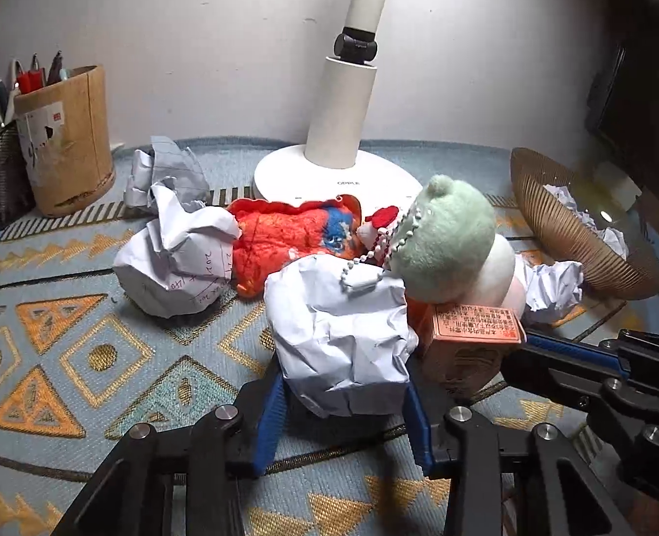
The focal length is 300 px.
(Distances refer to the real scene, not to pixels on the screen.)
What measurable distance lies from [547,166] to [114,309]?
1.710 feet

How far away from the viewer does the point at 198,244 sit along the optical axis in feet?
0.406

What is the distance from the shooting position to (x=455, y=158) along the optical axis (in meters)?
0.370

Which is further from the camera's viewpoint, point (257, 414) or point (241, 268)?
point (241, 268)

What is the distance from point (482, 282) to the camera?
0.112 metres

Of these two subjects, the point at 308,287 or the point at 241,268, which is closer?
the point at 308,287

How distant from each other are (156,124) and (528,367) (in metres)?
0.352

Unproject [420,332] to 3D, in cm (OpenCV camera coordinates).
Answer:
(3.6, 2.5, 11.2)

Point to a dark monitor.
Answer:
(648, 100)

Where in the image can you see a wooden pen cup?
(65, 139)

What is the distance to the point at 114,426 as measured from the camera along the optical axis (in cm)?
9.7

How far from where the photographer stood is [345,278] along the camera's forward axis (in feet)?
0.332

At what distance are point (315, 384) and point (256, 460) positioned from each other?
0.036 meters

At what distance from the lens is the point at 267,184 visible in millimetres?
224

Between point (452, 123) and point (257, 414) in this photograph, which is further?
point (452, 123)

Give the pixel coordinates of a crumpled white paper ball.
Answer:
[345,339]

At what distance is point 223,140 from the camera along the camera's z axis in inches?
11.19

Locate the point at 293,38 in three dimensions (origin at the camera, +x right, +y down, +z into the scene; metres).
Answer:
(-0.038, -0.224, 0.229)

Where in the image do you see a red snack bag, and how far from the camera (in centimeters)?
(292, 236), 16.3 centimeters

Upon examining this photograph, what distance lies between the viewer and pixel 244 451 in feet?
0.212

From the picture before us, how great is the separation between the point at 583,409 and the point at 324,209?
0.168 meters
